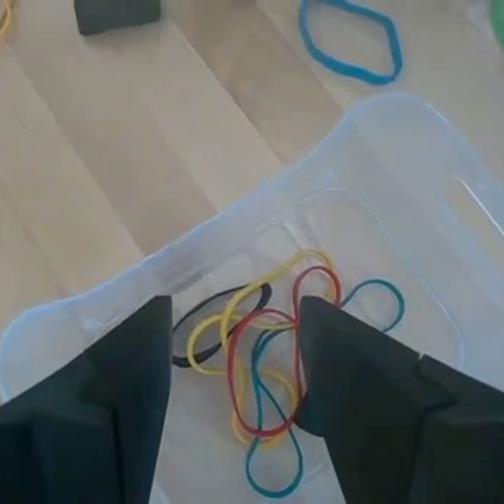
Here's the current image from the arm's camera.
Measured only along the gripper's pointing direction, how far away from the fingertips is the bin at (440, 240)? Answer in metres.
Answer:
About 0.134 m.
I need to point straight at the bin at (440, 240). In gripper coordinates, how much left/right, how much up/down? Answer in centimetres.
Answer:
Right by 12.4 cm, down by 2.5 cm.
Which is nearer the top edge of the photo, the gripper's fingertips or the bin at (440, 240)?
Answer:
The bin at (440, 240).
